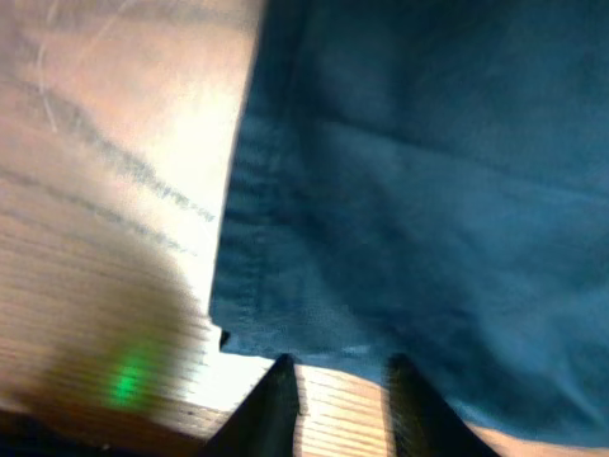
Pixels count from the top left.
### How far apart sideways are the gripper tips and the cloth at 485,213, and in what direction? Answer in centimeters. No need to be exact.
right: 5

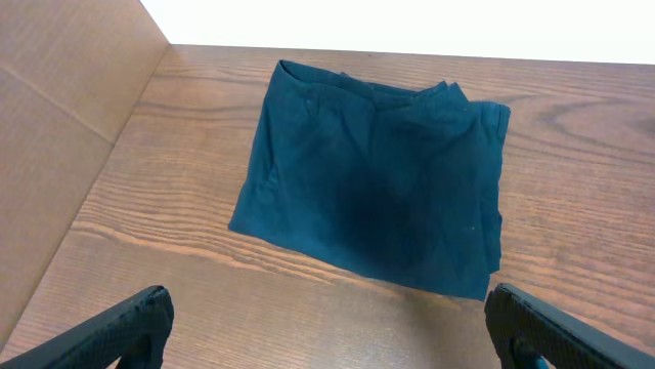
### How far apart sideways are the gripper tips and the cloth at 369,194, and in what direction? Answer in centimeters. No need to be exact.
right: 4

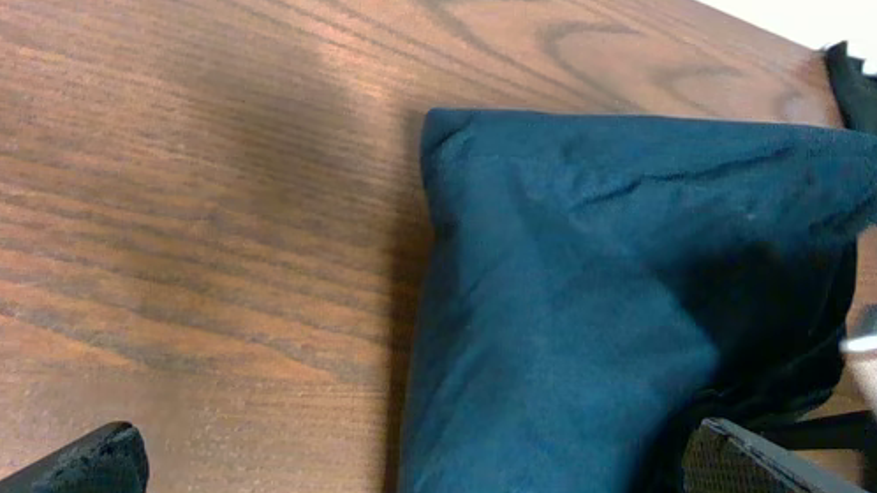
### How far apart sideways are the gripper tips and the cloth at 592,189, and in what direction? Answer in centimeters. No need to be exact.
right: 9

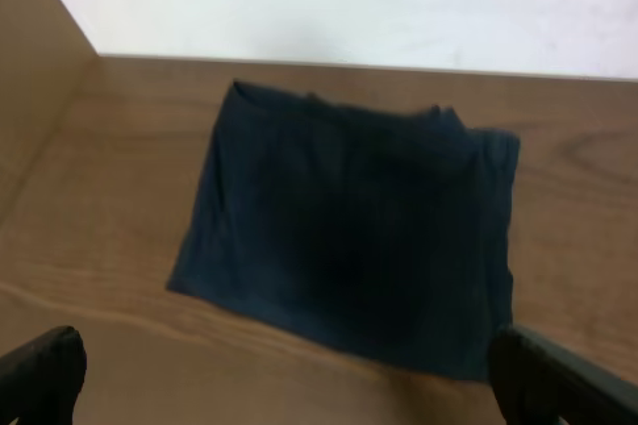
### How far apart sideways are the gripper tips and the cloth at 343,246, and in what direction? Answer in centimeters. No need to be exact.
right: 5

